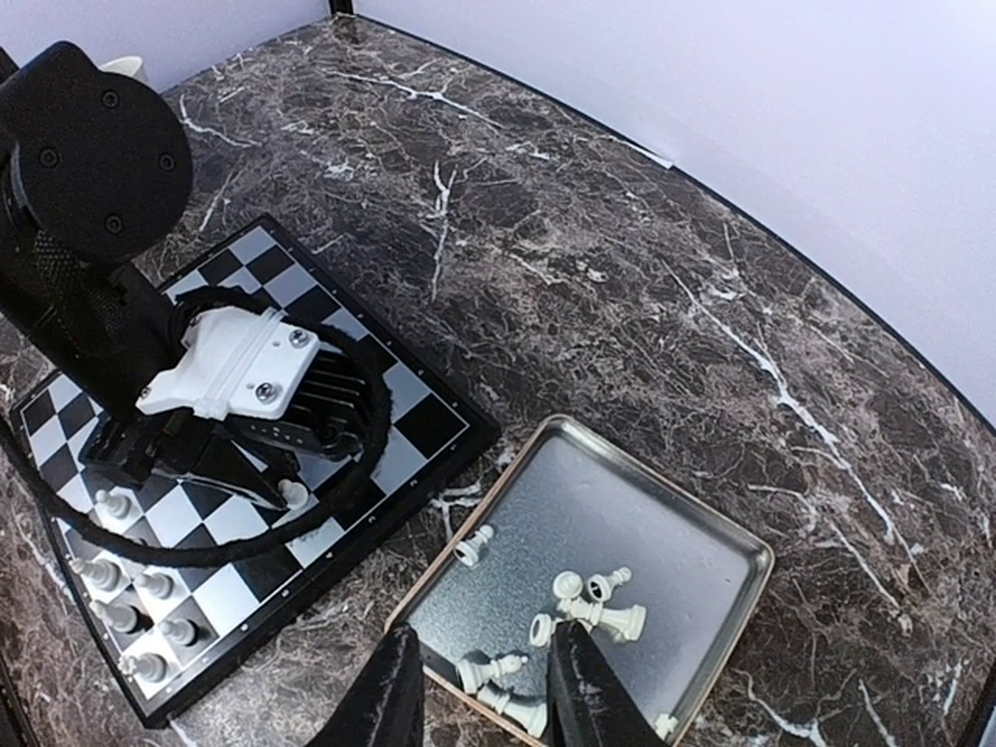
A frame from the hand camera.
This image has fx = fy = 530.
**How far to the side of the end effector does the pawn at x=526, y=715 lie? Report lengths in inches.**
0.8 in to the right to line up with the pawn at x=526, y=715.

**In the photo, does the board at x=240, y=603 appear to the left of the hand?**
Yes.

**How far in the gripper's pointing direction does the pawn at x=526, y=715 lie beyond the fingertips? Report lengths in inches.**
2.9 in along the approach axis.

**Please report the distance between the fingertips and the small metal tray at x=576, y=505. Report lengths in inches.**
Close to 8.7 in.

**What is the remaining forward travel for the fingers to reach the board at x=240, y=603? Report lengths in inches.**
4.5 in or so.

